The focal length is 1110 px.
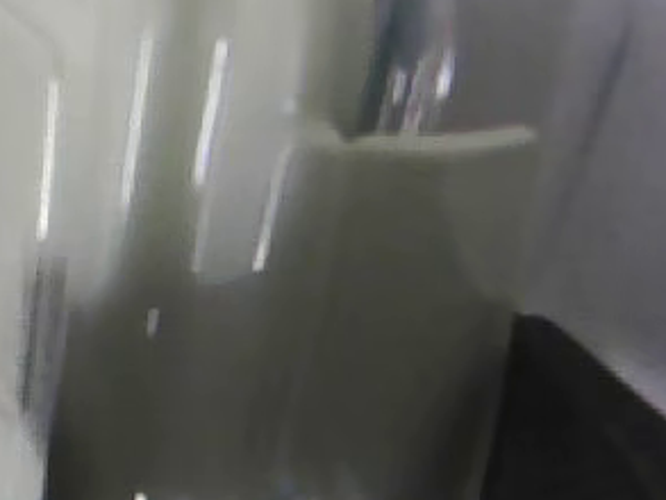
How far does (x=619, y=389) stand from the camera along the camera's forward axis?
10.3 cm

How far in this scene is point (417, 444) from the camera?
11.5 centimetres

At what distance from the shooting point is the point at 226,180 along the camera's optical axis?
9.6 centimetres

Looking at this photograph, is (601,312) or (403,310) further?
(601,312)

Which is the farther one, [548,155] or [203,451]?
[548,155]

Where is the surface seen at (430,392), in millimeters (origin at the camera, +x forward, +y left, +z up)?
(112, -9, -14)

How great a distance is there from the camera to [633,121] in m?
0.141

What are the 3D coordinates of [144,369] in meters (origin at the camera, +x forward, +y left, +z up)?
(0.107, 0.018, -0.011)

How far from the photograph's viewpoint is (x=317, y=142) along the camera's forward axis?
3.61 inches

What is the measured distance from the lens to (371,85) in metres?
0.093

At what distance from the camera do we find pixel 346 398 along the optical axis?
0.352 feet

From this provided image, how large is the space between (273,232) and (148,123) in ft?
0.050

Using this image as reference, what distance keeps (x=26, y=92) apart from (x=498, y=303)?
5.6 cm

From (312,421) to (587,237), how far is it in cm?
5.8

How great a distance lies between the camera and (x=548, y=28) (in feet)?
0.488

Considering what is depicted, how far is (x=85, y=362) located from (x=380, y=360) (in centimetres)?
3.0

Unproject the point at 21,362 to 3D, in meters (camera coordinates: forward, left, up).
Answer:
(0.127, 0.036, -0.013)

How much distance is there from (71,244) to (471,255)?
4.0 cm

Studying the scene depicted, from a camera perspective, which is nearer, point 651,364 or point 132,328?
point 132,328

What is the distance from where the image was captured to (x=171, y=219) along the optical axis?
10.0 cm

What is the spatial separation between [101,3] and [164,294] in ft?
0.091
